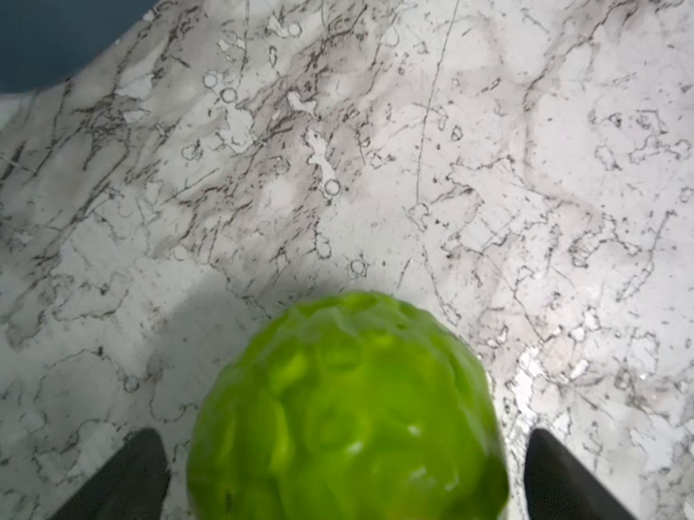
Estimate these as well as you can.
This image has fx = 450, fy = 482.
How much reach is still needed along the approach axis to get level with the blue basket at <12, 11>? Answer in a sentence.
Along the tool axis, the blue basket at <12, 11> sits beyond the tool tip by 5.0 centimeters.
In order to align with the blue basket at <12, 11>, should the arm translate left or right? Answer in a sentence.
The blue basket at <12, 11> is positioned to the gripper's left.
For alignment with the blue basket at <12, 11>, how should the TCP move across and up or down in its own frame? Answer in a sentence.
In the end effector's frame, pointing the fingers straight at the blue basket at <12, 11> calls for a shift of 7.6 centimeters to the left and 7.6 centimeters up.
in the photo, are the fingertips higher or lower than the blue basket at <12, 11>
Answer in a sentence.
The fingertips are lower in the photo.
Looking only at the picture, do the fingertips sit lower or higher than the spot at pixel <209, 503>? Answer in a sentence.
In the picture, the fingertips appear higher than the spot at pixel <209, 503>.
